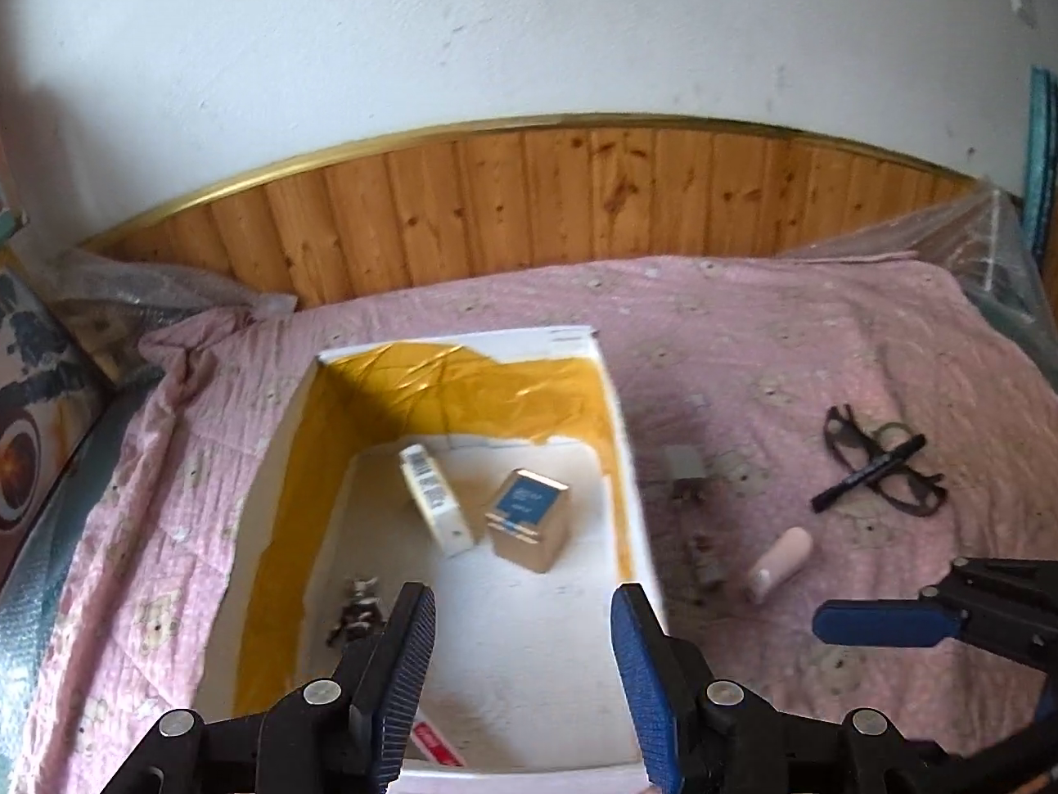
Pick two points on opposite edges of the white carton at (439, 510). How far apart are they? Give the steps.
Physical size ≈ 9.2 cm
Edges: (408, 446), (461, 553)
Apparent size = √((461 − 408)² + (553 − 446)²) = 119 px
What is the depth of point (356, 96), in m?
0.505
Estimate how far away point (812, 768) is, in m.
0.060
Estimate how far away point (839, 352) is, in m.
0.530
